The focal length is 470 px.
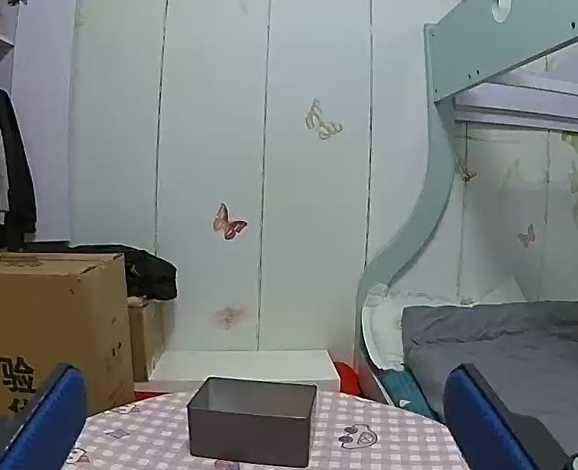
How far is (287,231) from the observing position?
1759 millimetres

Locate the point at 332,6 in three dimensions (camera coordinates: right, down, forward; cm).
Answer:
(17.6, -88.7, 169.2)

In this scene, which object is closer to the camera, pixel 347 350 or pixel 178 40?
pixel 178 40

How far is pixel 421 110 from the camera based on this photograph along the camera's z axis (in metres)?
1.74

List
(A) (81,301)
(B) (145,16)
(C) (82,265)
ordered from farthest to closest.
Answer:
(B) (145,16), (C) (82,265), (A) (81,301)

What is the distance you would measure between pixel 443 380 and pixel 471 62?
0.95m

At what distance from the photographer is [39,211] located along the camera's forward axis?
159.1 cm

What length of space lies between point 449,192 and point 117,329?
1.28 meters

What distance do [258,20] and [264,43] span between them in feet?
0.33

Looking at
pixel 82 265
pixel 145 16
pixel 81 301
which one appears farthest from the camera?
pixel 145 16

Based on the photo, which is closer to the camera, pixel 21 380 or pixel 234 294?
pixel 21 380

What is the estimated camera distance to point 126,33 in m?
1.64

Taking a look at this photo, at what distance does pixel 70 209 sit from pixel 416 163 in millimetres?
1338

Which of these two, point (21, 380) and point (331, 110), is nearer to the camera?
point (21, 380)

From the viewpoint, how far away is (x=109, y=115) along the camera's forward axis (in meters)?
1.67

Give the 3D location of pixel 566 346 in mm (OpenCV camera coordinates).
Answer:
(897, 355, 1308)

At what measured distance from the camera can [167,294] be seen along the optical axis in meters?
1.58

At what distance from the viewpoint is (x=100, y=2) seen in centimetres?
162.1

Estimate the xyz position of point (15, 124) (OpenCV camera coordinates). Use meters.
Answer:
(-0.965, -0.395, 1.452)

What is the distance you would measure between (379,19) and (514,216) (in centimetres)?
95.8

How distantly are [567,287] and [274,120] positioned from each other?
1.45 meters

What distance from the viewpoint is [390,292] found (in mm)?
1780

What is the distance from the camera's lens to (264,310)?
5.844ft
